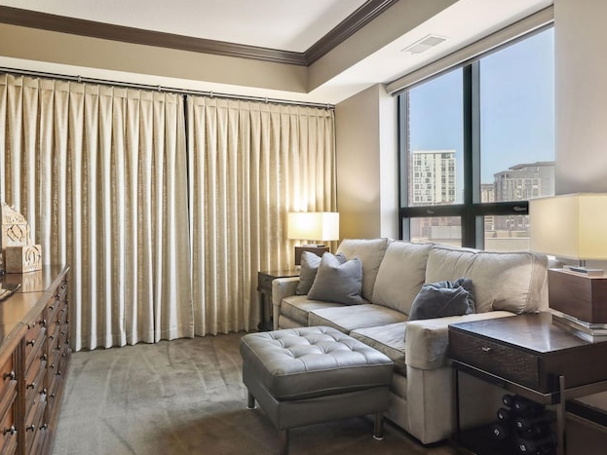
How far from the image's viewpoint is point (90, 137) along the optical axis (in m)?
3.96

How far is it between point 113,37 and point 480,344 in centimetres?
356

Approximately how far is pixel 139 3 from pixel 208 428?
2.91 meters

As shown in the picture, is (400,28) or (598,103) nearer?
(598,103)

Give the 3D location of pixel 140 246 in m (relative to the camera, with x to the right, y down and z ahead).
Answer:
(-1.51, 0.17, 4.18)

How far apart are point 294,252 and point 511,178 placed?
2.29 meters

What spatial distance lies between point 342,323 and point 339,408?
788 mm

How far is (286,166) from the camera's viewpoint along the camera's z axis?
4.80 m

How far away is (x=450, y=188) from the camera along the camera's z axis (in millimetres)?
3690

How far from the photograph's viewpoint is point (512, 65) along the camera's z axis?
3.10 metres

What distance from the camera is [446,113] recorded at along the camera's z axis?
3.72 metres

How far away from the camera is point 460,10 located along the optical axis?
2.72 metres

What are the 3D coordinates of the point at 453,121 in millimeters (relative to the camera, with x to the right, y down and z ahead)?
(1206, -854, 3630)

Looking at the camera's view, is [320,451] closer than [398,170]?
Yes

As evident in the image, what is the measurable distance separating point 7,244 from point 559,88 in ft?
11.5

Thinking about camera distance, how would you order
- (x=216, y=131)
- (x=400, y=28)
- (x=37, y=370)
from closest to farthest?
(x=37, y=370) < (x=400, y=28) < (x=216, y=131)

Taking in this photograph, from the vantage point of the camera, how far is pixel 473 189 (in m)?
3.44

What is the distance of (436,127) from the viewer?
12.6 ft

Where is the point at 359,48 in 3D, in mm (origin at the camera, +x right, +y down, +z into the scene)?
(444, -1434, 3612)

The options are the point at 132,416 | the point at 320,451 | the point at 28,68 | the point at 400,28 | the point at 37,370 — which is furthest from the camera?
the point at 28,68

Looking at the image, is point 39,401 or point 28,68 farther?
point 28,68

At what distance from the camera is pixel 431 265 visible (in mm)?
3048

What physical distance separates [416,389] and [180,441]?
1.24m
